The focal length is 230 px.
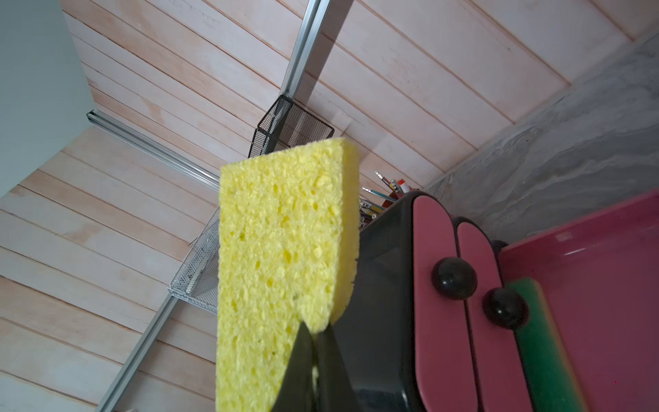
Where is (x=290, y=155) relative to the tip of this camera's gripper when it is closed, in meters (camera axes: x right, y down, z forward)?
(-0.013, -0.071, 0.011)

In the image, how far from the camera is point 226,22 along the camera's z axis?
0.471 metres

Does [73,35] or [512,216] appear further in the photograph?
[73,35]

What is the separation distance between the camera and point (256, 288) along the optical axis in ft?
0.375

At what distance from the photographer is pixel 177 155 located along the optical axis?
0.826 m

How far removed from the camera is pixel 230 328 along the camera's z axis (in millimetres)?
122

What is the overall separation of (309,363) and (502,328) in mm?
217

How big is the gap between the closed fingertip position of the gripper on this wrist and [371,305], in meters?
0.129

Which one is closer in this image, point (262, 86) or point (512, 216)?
point (512, 216)

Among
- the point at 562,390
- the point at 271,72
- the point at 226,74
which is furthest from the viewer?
the point at 226,74

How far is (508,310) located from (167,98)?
83.8cm

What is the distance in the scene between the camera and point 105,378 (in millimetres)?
544

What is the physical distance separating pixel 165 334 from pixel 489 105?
89.5 centimetres

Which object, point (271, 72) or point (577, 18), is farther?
point (271, 72)

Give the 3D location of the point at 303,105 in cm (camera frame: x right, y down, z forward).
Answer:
(-3.1, -21.8, 54.7)

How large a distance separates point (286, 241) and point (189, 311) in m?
0.709

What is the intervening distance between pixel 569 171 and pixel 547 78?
0.172 meters

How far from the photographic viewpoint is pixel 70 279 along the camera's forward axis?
0.599 metres

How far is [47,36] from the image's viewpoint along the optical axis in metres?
0.566

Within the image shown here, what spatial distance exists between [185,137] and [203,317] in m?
0.529

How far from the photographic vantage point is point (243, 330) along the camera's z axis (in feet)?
0.380

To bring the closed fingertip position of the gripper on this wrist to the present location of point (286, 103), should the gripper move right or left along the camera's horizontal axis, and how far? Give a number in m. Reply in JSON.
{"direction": "left", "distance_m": 0.064}

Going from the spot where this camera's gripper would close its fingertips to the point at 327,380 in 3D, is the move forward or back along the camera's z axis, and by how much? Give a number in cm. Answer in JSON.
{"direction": "back", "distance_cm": 3.2}

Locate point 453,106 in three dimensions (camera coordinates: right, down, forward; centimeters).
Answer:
(26.3, -17.3, 43.8)

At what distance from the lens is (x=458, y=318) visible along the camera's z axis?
182 mm

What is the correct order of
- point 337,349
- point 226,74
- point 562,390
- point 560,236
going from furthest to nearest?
point 226,74 > point 560,236 > point 562,390 > point 337,349

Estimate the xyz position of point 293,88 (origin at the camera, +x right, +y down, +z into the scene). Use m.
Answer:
(-0.046, -0.219, 0.470)
